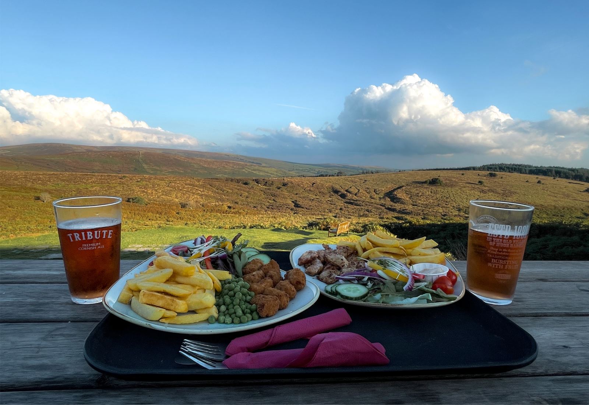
To grasp the pint glass of amber ale at (90, 244), the gripper must open about 82 mm.
The object referred to as the pint glass of amber ale at (90, 244) is roughly 143 mm long.
Weighing the pint glass of amber ale at (90, 244) against the pink paper napkin at (316, 354) for camera distance, the nearer is the pink paper napkin.
